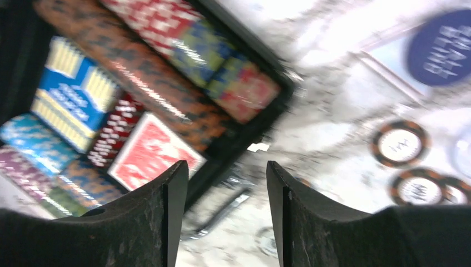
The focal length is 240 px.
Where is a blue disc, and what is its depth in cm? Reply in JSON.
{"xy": [439, 51], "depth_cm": 16.5}
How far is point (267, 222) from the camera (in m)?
0.252
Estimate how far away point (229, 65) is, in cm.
16.0
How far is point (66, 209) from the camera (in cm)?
25.6
